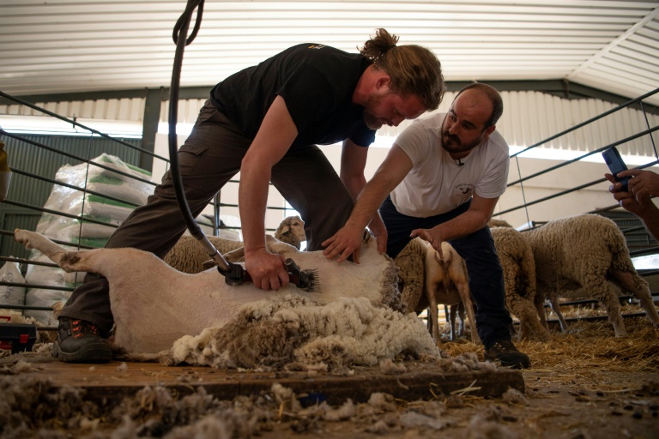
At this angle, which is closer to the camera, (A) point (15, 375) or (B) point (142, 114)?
(A) point (15, 375)

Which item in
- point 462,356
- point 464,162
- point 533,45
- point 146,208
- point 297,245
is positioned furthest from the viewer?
point 533,45

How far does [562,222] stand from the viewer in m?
4.82

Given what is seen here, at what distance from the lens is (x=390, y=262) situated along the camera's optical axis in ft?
7.37

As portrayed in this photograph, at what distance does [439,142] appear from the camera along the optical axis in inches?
110

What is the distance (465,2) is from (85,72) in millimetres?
7200

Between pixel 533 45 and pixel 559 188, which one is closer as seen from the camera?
pixel 533 45

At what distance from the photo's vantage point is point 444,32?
8.67 m

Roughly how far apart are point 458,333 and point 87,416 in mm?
5857

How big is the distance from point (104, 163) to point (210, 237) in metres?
1.94

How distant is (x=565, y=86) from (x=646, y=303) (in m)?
8.72

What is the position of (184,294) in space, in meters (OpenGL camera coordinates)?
(-0.61, -0.32, -1.97)

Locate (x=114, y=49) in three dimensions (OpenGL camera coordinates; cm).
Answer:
(-384, 304, -837)

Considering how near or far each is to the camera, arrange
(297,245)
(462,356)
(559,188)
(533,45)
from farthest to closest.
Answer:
1. (559,188)
2. (533,45)
3. (297,245)
4. (462,356)

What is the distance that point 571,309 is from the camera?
6422 millimetres

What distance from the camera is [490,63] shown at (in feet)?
33.0

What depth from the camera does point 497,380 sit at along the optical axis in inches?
58.2

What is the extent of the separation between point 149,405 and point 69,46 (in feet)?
28.9

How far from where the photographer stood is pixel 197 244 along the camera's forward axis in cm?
433

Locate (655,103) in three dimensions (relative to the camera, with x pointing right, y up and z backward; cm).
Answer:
(808, 288, -1161)

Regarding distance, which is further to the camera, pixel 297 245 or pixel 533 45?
pixel 533 45

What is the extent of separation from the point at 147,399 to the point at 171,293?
86cm

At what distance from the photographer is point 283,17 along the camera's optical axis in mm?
7852
